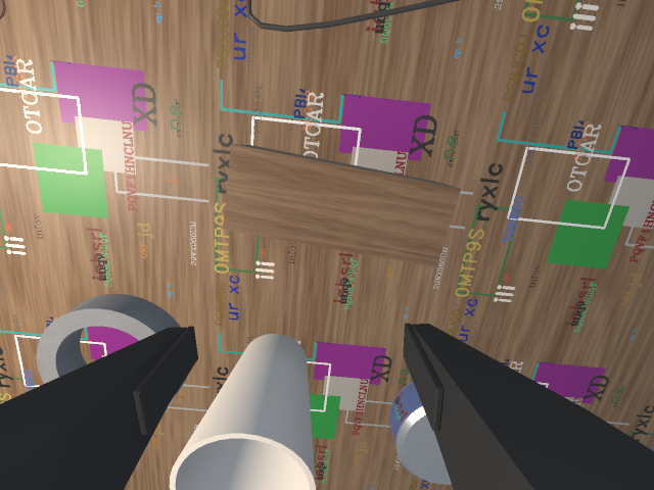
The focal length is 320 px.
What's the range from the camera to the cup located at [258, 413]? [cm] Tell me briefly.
Around 16.5 cm.
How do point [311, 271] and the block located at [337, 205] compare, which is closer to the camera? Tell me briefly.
Pretty sure it's the block located at [337, 205].
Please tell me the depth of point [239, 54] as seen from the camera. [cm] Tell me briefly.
19.7 cm.
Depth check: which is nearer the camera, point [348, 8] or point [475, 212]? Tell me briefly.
That would be point [348, 8].
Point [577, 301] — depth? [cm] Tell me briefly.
About 24.5 cm from the camera.
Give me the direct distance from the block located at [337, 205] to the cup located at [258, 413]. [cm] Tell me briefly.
About 11.8 cm apart.
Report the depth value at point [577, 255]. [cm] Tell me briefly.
23.4 cm, roughly.
